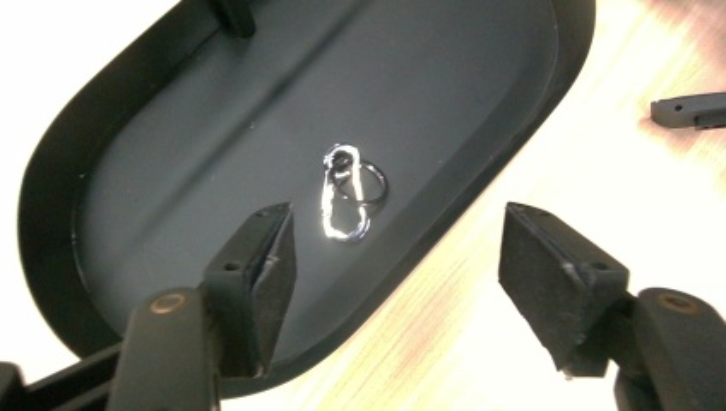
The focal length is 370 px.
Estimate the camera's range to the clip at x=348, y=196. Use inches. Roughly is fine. 7 in
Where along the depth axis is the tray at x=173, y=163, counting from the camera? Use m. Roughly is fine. 0.18 m
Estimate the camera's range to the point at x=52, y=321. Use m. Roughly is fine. 0.14 m
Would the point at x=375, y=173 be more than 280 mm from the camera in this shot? Nope
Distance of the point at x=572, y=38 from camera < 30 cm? Yep
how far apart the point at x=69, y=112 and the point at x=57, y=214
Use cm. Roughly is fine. 5 cm
